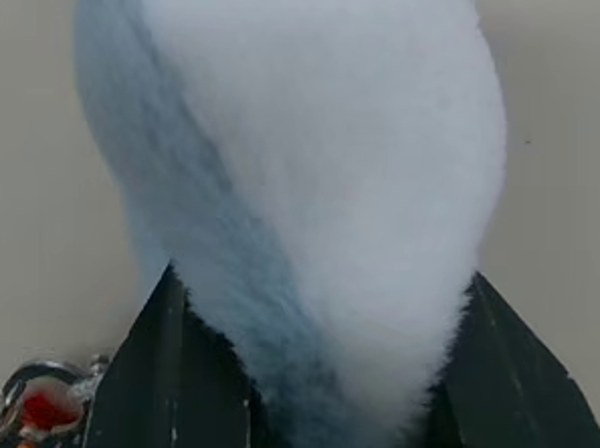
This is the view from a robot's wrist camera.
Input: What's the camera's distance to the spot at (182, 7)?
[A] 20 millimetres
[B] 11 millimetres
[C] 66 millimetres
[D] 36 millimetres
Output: [C] 66 millimetres
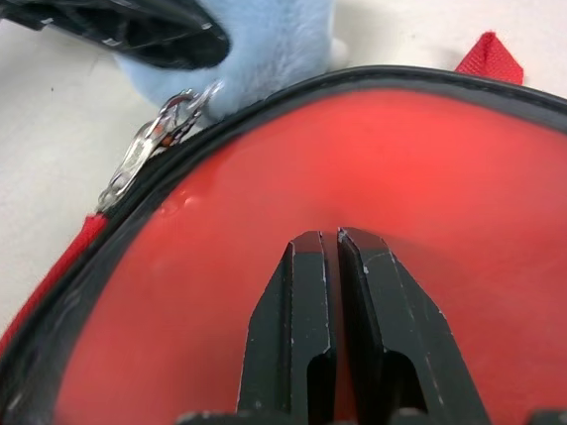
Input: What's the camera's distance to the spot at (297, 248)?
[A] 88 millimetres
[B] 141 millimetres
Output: [A] 88 millimetres
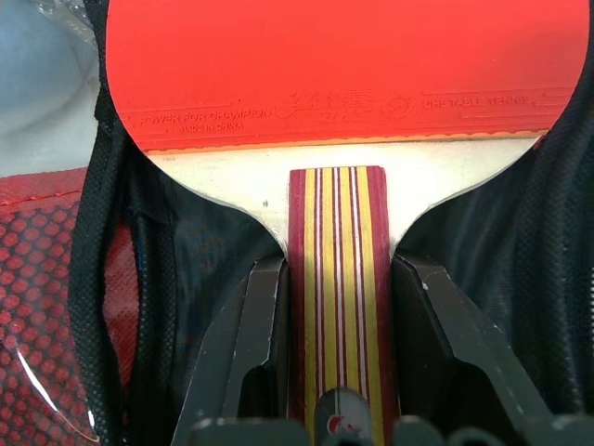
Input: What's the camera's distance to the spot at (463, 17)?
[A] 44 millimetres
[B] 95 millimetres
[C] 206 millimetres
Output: [B] 95 millimetres
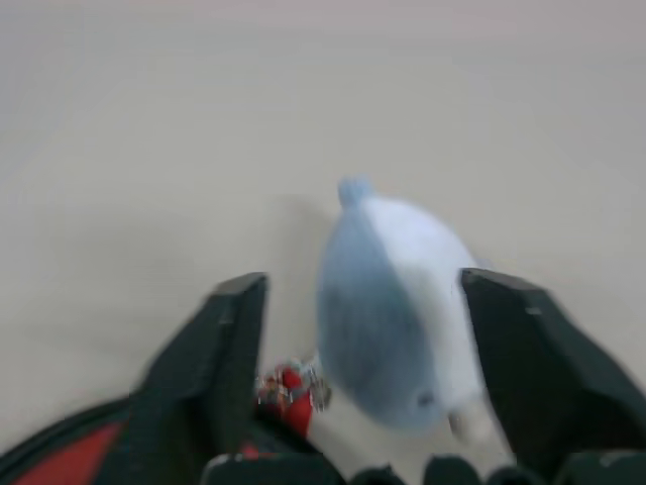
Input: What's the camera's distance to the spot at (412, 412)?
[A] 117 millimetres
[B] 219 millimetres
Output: [A] 117 millimetres
